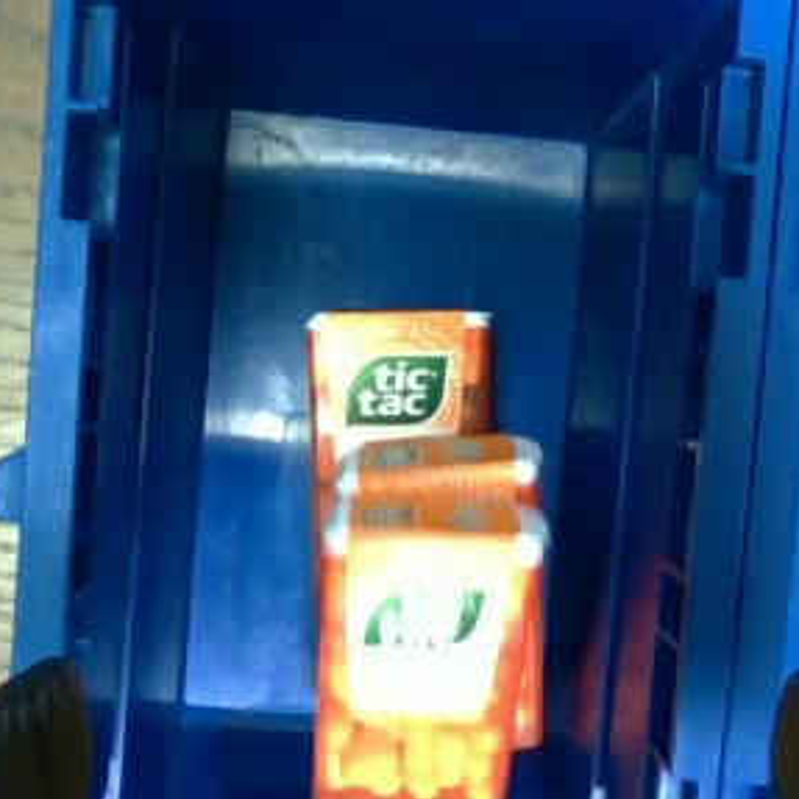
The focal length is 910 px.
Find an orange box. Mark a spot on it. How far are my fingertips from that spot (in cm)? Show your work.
Where the fingertips would meet: pixel (415, 723), depth ≈ 9.6 cm
Orange box: pixel (435, 563), depth ≈ 15.3 cm
Forward = object depth - fingertip depth = 15.3 - 9.6 = 5.7 cm
Right of the fingertips ≈ 0.4 cm
Down from the fingertips ≈ -0.6 cm
Straight-line distance = √(forward² + right² + down²) = √(5.7² + 0.4² + (-0.6)²) = 5.7 cm
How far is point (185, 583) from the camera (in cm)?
19.3
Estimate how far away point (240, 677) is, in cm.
20.1
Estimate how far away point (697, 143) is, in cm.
13.1
